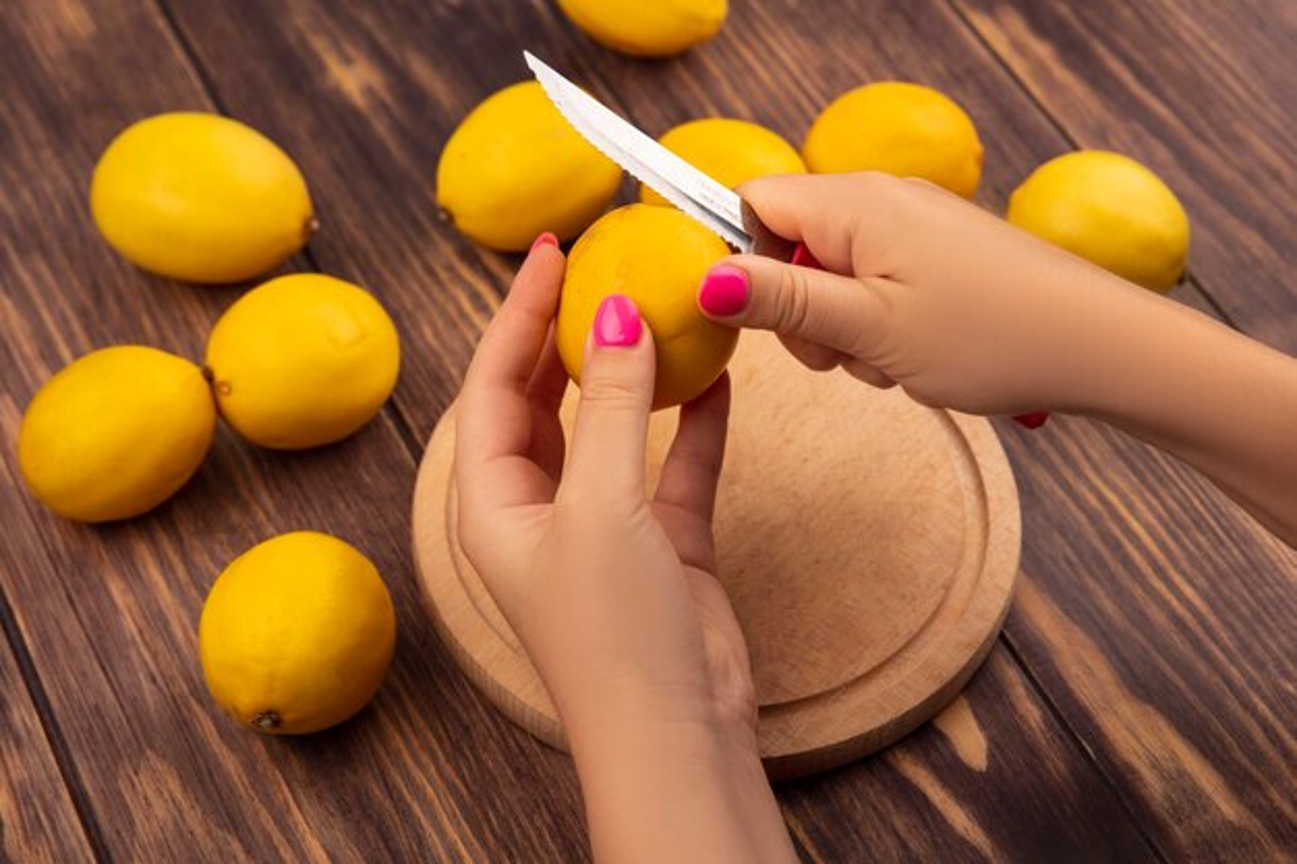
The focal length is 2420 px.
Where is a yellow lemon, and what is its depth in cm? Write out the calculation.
Pixel: (199, 199)
Opposite edges: (94, 179), (313, 220)
Apparent size = sqrt((313 - 94)**2 + (220 - 179)**2) = 223 px
Real size ~ 7.8 cm
Depth = focal length * real size / apparent size = 2420 * 7.8 / 223 = 84.6 cm
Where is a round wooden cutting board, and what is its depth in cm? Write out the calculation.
Pixel: (798, 560)
Opposite edges: (425, 593), (1018, 539)
Apparent size = sqrt((1018 - 425)**2 + (593 - 539)**2) = 595 px
Real size ~ 19.9 cm
Depth = focal length * real size / apparent size = 2420 * 19.9 / 595 = 80.9 cm
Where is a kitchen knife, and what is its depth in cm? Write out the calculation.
Pixel: (676, 177)
Opposite edges: (523, 56), (1036, 425)
Apparent size = sqrt((1036 - 523)**2 + (425 - 56)**2) = 632 px
Real size ~ 19.1 cm
Depth = focal length * real size / apparent size = 2420 * 19.1 / 632 = 73.1 cm
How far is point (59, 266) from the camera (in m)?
0.886
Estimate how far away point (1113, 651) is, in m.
0.804
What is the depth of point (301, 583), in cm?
75.5
